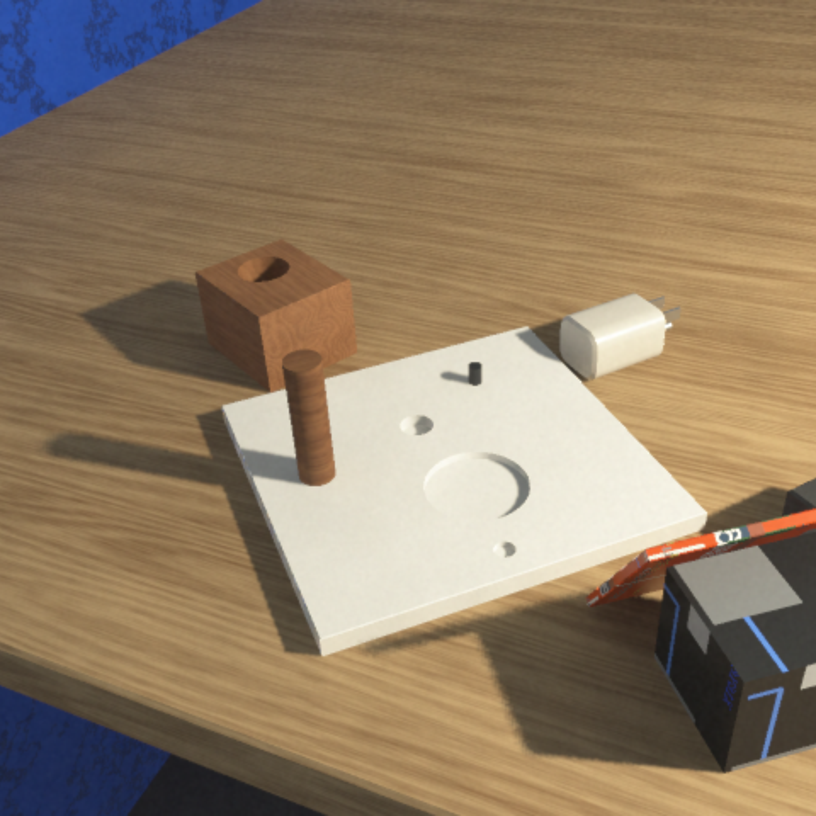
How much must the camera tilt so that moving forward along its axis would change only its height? 54°
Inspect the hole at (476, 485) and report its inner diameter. 46 millimetres
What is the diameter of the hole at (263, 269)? 28 millimetres
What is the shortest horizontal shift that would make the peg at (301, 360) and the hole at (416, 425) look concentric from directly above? 56 millimetres
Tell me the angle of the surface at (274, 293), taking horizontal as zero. 0°
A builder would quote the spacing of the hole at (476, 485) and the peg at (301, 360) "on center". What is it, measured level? 71 millimetres
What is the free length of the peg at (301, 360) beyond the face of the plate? 61 millimetres
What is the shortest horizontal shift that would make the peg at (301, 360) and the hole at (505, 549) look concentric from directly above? 95 millimetres
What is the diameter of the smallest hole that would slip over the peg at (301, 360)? 17 millimetres
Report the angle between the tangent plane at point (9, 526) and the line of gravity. 90°
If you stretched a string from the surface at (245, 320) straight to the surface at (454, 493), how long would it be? 147 millimetres
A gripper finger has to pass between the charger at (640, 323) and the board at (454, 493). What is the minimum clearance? 7 millimetres
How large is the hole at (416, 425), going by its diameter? 16 millimetres
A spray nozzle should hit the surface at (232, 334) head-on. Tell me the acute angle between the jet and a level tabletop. 0°
